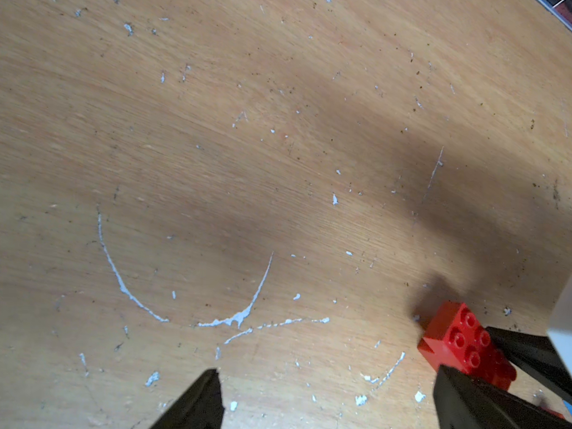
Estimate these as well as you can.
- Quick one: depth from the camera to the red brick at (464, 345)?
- Close to 17.9cm.
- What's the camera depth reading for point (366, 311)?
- That's 20.2cm.
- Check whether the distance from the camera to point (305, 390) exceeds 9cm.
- yes
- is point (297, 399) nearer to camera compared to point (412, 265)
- yes
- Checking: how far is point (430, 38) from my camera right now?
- Its depth is about 27.4cm.
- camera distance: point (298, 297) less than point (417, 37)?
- yes
